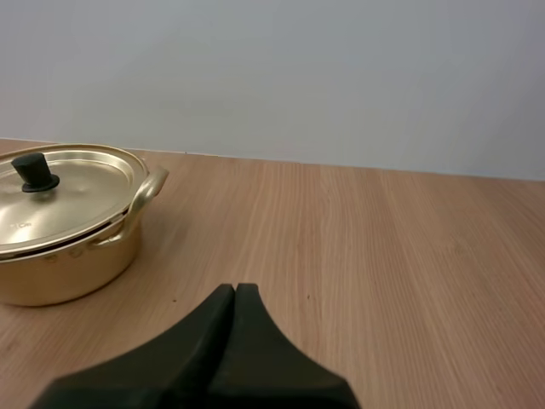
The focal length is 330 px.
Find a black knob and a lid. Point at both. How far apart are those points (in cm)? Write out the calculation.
Black knob: at (31, 166), depth ≈ 25.1 cm
Lid: at (61, 191), depth ≈ 26.2 cm
Difference in the image plane ≈ 2.5 cm
Depth difference = 26.2 − 25.1 = 1.1 cm
Straight-line distance = √(difference in the image plane² + depth difference²) = √(2.5² + 1.1²) = 2.7 cm
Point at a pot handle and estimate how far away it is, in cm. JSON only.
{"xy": [150, 187], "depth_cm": 24.6}
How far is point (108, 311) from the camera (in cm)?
25.9
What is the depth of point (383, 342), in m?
0.24
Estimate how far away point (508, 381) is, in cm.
22.4
